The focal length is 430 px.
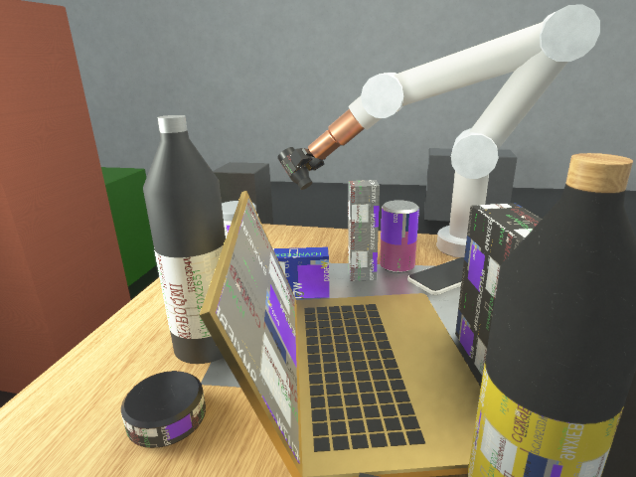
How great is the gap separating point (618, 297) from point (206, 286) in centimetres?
42.1

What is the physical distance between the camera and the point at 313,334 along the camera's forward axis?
23.47 inches

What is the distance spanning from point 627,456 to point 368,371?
0.807m

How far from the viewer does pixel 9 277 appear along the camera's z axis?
137.5cm

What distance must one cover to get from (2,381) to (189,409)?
159.3 cm

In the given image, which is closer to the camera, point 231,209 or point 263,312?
point 263,312

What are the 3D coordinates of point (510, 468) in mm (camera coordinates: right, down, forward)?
(135, 162, 300)

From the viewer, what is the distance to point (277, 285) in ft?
1.917

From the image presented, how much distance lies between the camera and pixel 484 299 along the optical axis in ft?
1.674

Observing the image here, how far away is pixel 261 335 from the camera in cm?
42.6

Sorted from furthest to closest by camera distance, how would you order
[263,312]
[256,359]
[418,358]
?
[418,358] > [263,312] > [256,359]

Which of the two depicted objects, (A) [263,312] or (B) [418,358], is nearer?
(A) [263,312]

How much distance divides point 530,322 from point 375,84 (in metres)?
0.642

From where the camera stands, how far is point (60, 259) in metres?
1.455

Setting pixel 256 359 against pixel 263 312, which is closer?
pixel 256 359

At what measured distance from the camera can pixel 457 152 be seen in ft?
2.532

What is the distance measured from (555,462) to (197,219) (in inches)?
15.78

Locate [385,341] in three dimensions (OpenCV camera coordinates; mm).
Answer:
(91, 139, 577)

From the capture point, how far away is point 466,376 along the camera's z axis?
51.2 centimetres

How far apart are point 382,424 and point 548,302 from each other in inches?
10.33

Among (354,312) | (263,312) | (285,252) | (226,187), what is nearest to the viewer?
(263,312)

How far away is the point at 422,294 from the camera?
69.0 centimetres

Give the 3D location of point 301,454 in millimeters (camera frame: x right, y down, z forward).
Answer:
(-16, 210, 415)
